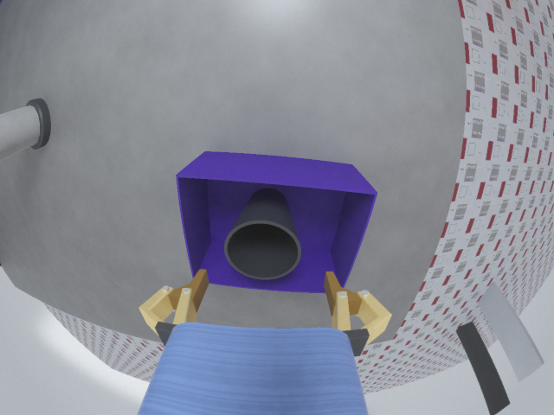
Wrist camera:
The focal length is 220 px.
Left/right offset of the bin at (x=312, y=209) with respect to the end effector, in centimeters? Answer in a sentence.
The lateral shift required before the jaws line up with the bin at (x=312, y=209) is 5.0 centimeters right.
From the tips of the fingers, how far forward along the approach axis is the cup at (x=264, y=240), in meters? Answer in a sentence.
Ignoring sideways offset, the cup at (x=264, y=240) is ahead of the fingertips along the gripper's axis by 0.095 meters.
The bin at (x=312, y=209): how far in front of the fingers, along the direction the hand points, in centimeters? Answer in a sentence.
The forward offset of the bin at (x=312, y=209) from the gripper's fingertips along the tool axis is 12.8 centimeters.
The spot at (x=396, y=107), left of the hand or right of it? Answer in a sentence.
For alignment with the spot at (x=396, y=107), the direction of travel is right.
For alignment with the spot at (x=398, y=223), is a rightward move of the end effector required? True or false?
true
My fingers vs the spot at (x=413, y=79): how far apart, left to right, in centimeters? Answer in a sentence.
Seen from the wrist camera, the spot at (x=413, y=79) is offset from the fingertips by 16.2 centimeters right.
